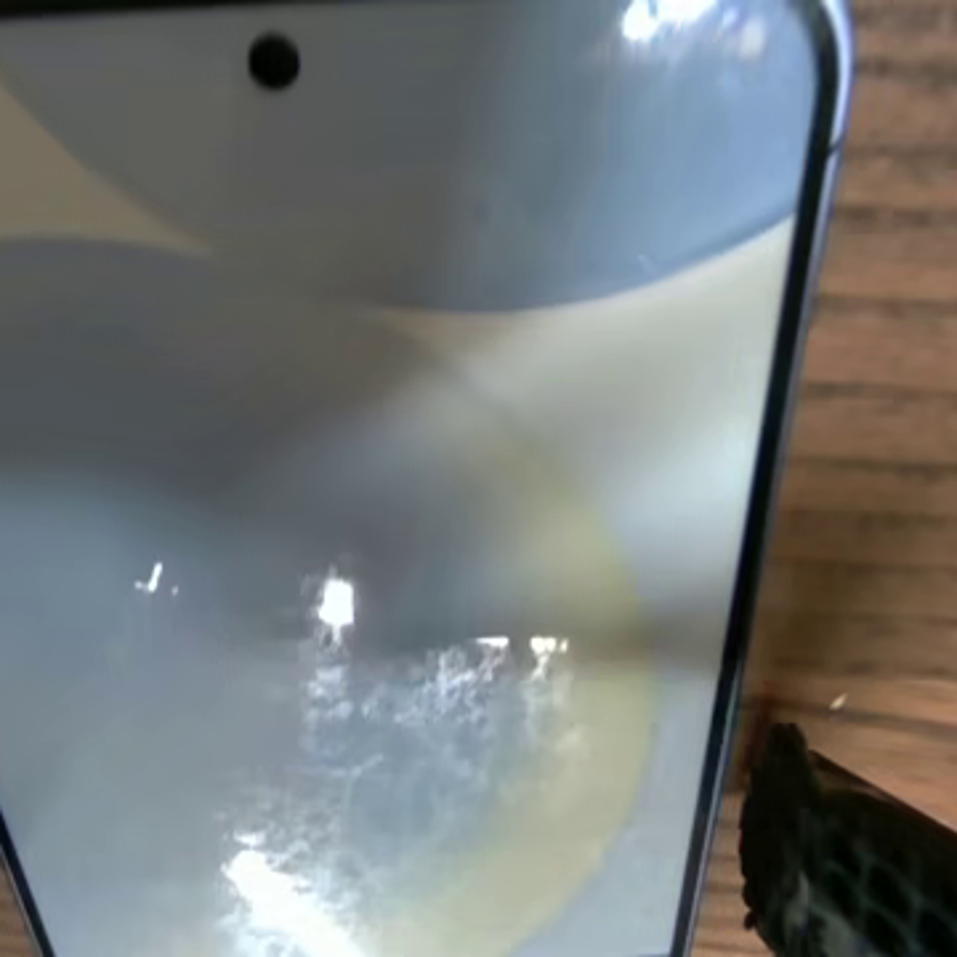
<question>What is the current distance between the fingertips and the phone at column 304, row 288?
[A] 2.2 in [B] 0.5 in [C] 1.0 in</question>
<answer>[A] 2.2 in</answer>
